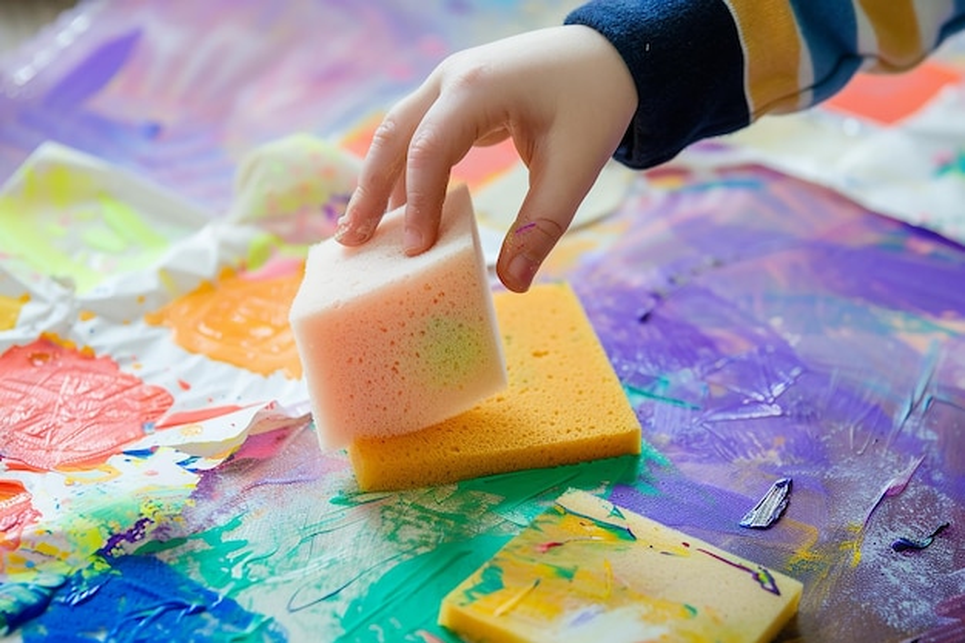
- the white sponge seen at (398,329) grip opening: 0.065 metres
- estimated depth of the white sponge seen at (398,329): 0.451 metres
